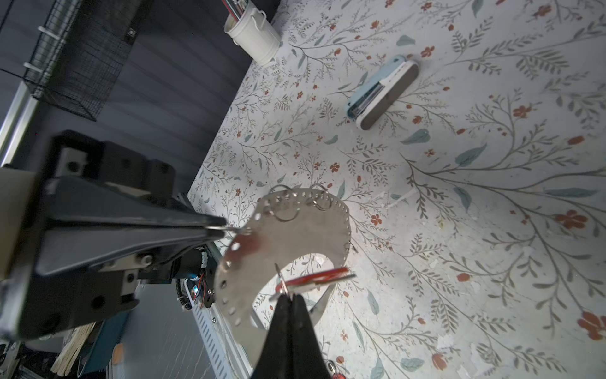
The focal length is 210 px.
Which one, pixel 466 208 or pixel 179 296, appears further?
pixel 179 296

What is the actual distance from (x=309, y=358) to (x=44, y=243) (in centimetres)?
12.9

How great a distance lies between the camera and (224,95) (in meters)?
0.70

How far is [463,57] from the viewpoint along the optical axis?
0.889 feet

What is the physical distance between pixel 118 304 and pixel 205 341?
0.37m

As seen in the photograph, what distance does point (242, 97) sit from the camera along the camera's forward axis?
2.061 ft

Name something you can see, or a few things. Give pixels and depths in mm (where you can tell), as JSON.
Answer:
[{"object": "keyring", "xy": [286, 218]}, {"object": "pale blue stapler", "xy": [382, 92], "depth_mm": 299}, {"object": "red key", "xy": [314, 277]}]

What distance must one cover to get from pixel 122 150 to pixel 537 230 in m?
0.34

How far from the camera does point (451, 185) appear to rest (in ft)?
0.79

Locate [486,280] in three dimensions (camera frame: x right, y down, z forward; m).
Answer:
(0.186, 0.086, 0.202)

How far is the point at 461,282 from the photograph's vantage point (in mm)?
213

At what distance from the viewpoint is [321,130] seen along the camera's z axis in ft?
1.29

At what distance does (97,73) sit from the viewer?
0.49 m

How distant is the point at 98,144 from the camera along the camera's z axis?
0.13 metres

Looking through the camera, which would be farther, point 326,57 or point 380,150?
point 326,57

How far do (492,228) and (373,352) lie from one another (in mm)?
178

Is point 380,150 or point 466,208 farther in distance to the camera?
point 380,150

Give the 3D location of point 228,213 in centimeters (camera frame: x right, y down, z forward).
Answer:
(-15.2, 6.4, 50.8)
